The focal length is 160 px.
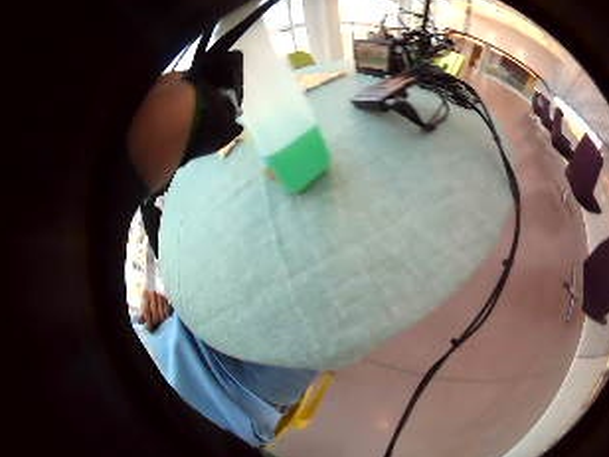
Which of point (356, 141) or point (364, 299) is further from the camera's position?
point (356, 141)

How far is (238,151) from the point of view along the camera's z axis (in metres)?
0.222

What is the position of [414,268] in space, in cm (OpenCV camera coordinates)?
(7.4, 2.9, 9.2)

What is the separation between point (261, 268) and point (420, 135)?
0.214 m

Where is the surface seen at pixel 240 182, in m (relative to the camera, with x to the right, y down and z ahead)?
(-0.081, -0.053, 0.187)

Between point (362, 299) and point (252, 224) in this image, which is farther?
point (252, 224)

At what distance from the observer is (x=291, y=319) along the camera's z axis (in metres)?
0.110

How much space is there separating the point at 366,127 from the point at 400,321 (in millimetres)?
200

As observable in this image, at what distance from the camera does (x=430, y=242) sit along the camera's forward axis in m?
0.093

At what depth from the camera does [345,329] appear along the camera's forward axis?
0.311ft

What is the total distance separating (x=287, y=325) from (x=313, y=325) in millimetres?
20

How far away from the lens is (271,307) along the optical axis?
0.118 metres

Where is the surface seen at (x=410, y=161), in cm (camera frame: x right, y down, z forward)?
(9.7, -6.7, 12.3)

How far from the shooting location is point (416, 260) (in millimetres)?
93

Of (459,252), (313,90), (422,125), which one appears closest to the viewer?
(459,252)

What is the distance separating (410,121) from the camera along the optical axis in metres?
0.144

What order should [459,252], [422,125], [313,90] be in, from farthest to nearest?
1. [313,90]
2. [422,125]
3. [459,252]

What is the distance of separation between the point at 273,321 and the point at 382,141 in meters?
0.198

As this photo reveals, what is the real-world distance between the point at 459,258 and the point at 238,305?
0.188m

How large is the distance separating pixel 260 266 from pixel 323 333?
0.238ft

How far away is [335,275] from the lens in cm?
11.1

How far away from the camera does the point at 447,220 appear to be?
0.304 feet
